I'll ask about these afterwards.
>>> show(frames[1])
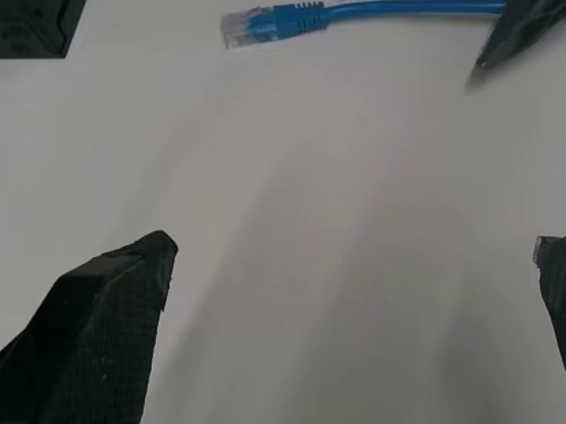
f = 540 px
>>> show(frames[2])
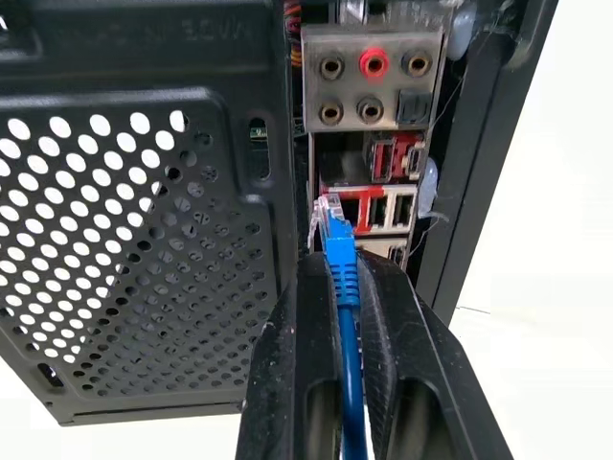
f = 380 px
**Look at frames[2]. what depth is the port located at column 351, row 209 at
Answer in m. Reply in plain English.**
The distance between the lens and the port located at column 351, row 209 is 0.117 m.

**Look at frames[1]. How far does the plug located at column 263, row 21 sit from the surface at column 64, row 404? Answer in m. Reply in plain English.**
The 3D distance between the surface at column 64, row 404 and the plug located at column 263, row 21 comes to 0.169 m.

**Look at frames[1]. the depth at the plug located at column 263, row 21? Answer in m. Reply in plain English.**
Looking through the camera, the plug located at column 263, row 21 is about 0.203 m away.

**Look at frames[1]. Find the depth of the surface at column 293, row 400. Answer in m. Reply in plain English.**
The photo places the surface at column 293, row 400 at a depth of 0.149 m.

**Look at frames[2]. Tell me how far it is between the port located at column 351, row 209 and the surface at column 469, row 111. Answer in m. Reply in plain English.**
Between the port located at column 351, row 209 and the surface at column 469, row 111, the distance is 0.044 m.

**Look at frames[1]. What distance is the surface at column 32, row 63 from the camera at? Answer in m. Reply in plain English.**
The range from the camera to the surface at column 32, row 63 is 0.220 m.

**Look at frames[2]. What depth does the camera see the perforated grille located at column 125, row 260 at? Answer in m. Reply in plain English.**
As far as I can tell, the perforated grille located at column 125, row 260 is 0.130 m from the camera.

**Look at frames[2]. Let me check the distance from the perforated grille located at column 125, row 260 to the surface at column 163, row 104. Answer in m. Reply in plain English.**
Measured point to point, the perforated grille located at column 125, row 260 and the surface at column 163, row 104 are 0.058 m apart.

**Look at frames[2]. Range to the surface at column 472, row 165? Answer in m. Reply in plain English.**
The surface at column 472, row 165 lies at roughly 0.117 m from the camera.

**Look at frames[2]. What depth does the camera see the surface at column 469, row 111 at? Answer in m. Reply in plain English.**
The camera sees the surface at column 469, row 111 at a depth of 0.107 m.

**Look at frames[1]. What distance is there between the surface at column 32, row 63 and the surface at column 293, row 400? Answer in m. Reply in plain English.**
The actual distance between the surface at column 32, row 63 and the surface at column 293, row 400 is close to 0.168 m.

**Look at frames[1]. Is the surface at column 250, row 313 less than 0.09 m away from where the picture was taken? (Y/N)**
N.

